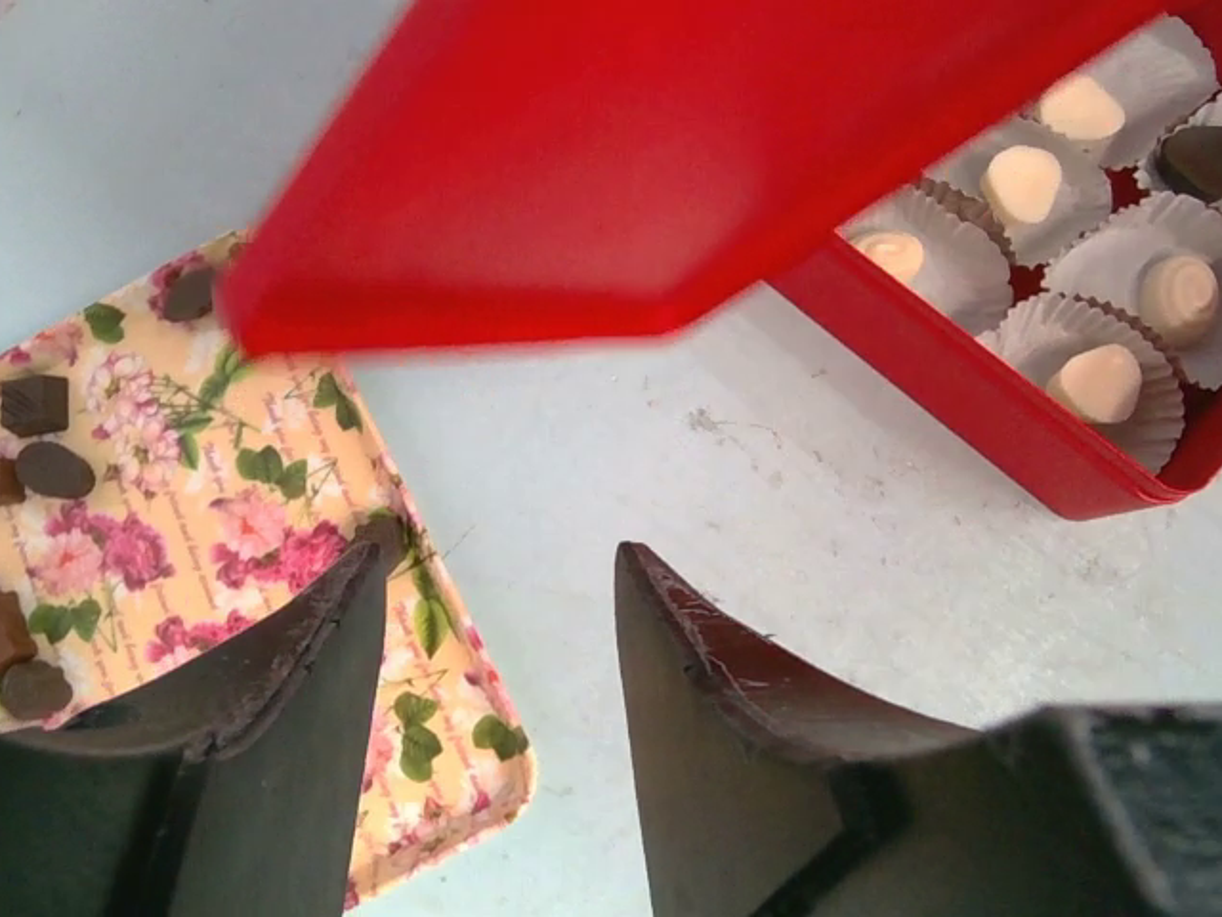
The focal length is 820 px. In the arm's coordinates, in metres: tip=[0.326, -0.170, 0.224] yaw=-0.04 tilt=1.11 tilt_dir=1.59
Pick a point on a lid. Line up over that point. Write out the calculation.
Lid: at (592, 157)
Going straight down, the gripper lands at: (567, 607)
Offset right in the picture ≈ 0.018 m
Offset up in the picture ≈ 0.093 m
Picture right, in the arm's axes = (cos(yaw), sin(yaw)) = (cos(-0.04), sin(-0.04)) = (0.999, -0.040)
Picture up, in the arm's axes = (-sin(yaw), cos(yaw)) = (0.040, 0.999)
Move = offset right × picture right + offset up × picture up = 0.018 × (0.999, -0.040) + 0.093 × (0.040, 0.999) = (0.022, 0.092) m
Goal = tip + move = (0.326, -0.170) + (0.022, 0.092) = (0.348, -0.078) m
Length of the move = √(0.022² + 0.092²) = 0.095 m
Already lined up (within 0.02 m)? 0.095 ≥ 0.02, so no
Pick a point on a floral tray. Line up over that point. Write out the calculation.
Floral tray: at (233, 447)
Going straight down, the gripper lands at: (567, 607)
Offset right in the picture ≈ -0.155 m
Offset up in the picture ≈ 0.075 m
Picture right, in the arm's axes = (cos(yaw), sin(yaw)) = (cos(-0.04), sin(-0.04)) = (0.999, -0.040)
Picture up, in the arm's axes = (-sin(yaw), cos(yaw)) = (0.040, 0.999)
Move = offset right × picture right + offset up × picture up = -0.155 × (0.999, -0.040) + 0.075 × (0.040, 0.999) = (-0.152, 0.081) m
Goal = tip + move = (0.326, -0.170) + (-0.152, 0.081) = (0.174, -0.089) m
Length of the move = √((-0.152)² + 0.081²) = 0.172 m
Already lined up (within 0.02 m)? 0.172 ≥ 0.02, so no
